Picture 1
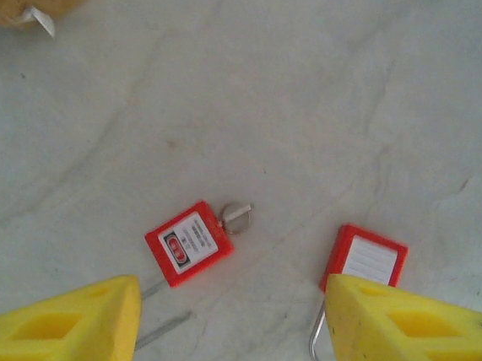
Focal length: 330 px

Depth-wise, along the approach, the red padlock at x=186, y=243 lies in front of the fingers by 98 mm.
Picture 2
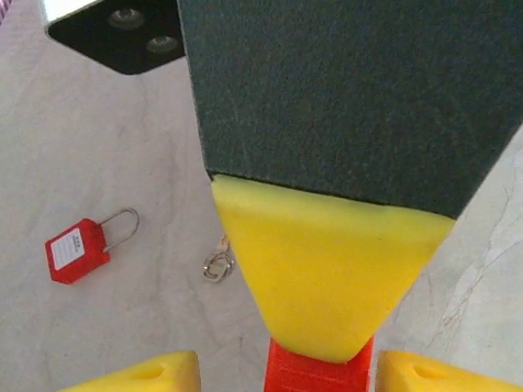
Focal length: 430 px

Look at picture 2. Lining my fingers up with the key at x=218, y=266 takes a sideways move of 51 mm left.
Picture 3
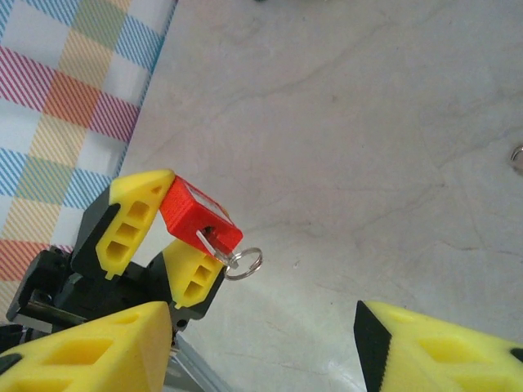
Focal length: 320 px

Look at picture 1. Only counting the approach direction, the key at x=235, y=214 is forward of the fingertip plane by 121 mm.
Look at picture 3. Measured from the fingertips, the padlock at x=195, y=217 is 79 mm away.
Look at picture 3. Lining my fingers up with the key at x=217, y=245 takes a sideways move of 24 mm left.
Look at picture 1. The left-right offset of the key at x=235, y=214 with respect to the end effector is 4 mm right.
